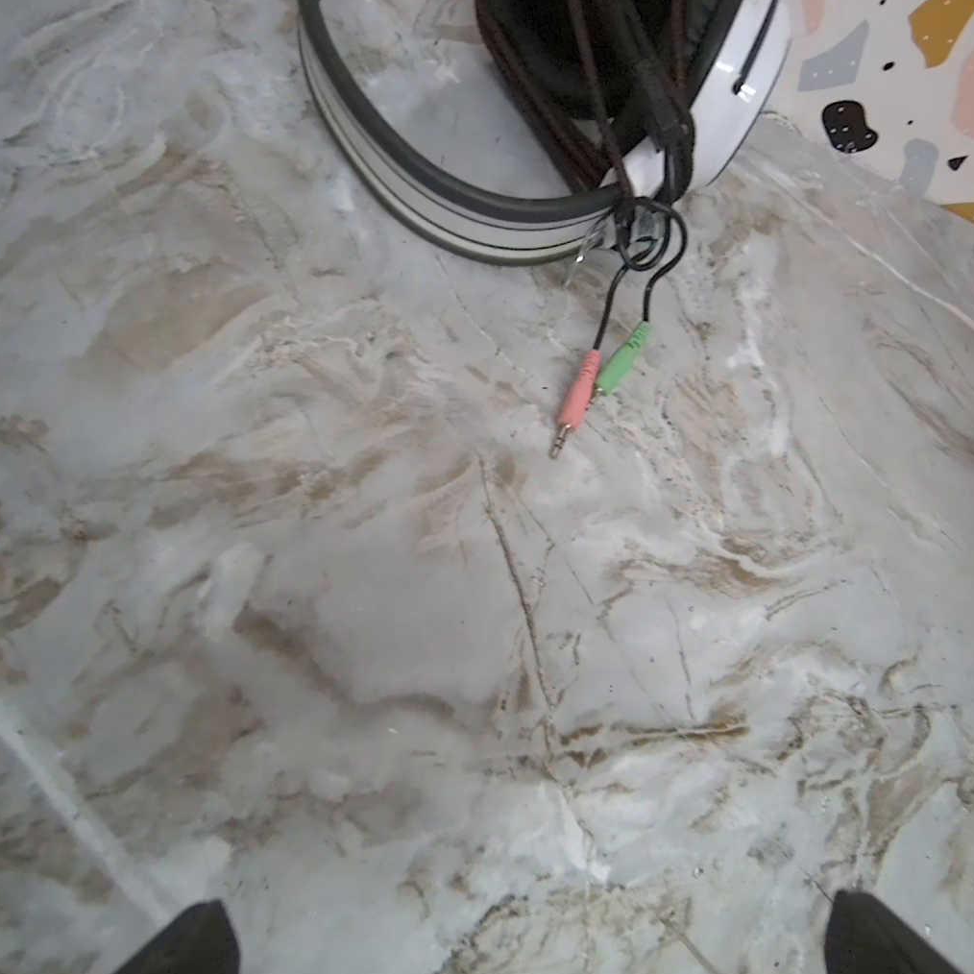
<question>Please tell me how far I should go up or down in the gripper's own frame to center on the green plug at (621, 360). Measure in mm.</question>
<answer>41 mm up</answer>
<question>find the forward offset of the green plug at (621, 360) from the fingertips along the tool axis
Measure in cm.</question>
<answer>21.4 cm</answer>
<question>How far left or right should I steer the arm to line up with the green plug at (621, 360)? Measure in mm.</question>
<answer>39 mm right</answer>
